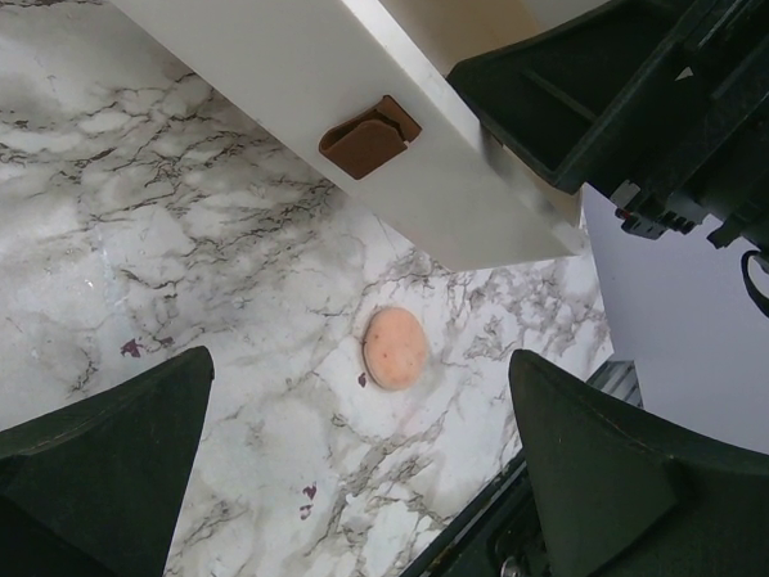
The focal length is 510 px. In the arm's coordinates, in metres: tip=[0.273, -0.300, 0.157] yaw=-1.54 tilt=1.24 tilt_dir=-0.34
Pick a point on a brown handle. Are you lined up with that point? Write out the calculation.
Brown handle: at (359, 145)
Going straight down, the gripper lands at: (157, 377)
Gap right in the picture ≈ 0.020 m
Gap up in the picture ≈ 0.085 m
Picture right, in the arm's axes = (cos(yaw), sin(yaw)) = (cos(-1.54), sin(-1.54)) = (0.031, -1.000)
Picture up, in the arm's axes = (-sin(yaw), cos(yaw)) = (1.000, 0.031)
Move = gap right * picture right + gap up * picture up = 0.020 * (0.031, -1.000) + 0.085 * (1.000, 0.031) = (0.086, -0.017) m
New position = tip + move = (0.273, -0.300) + (0.086, -0.017) = (0.359, -0.317) m
Distance to move = sqrt(0.086^2 + (-0.017)^2) = 0.088 m
Lined up (within 0.02 m)? 0.088 >= 0.02, so no
